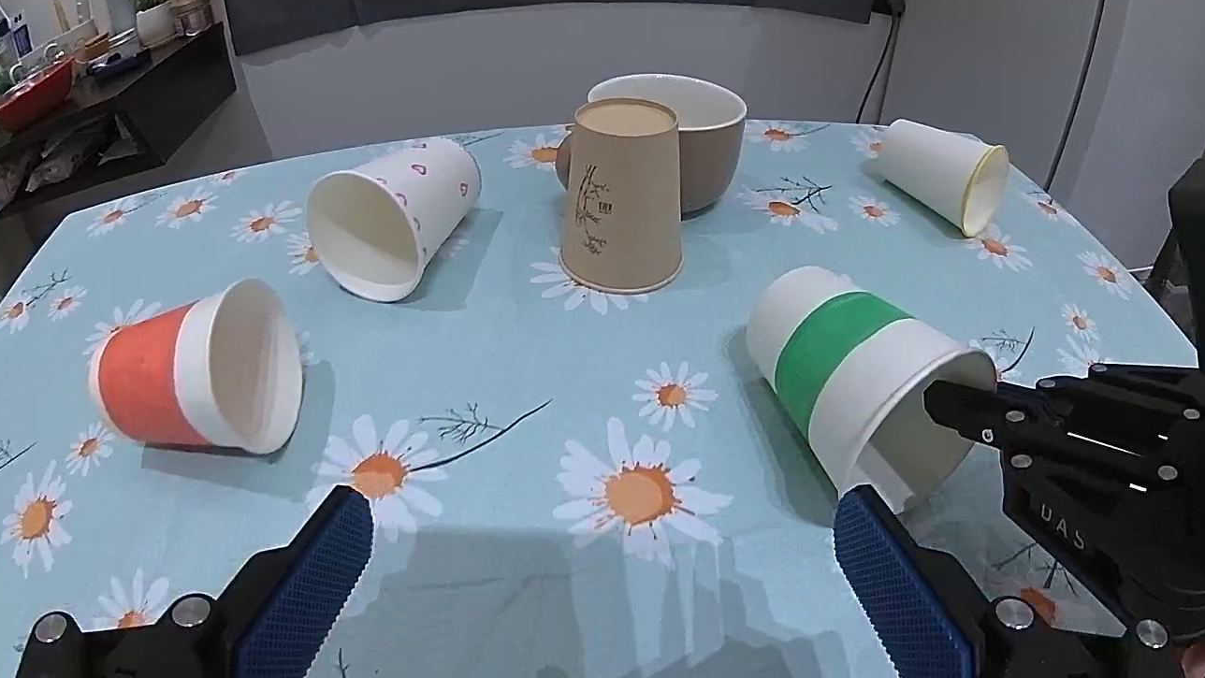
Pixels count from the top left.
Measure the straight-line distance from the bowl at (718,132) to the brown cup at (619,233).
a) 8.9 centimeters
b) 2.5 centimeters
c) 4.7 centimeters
a

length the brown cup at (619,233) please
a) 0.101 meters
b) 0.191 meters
a

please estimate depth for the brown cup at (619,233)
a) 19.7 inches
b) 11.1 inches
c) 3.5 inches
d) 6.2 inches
b

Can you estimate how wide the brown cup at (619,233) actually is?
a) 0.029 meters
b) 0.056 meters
b

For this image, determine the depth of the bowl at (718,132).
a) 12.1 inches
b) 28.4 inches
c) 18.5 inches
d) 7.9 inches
a

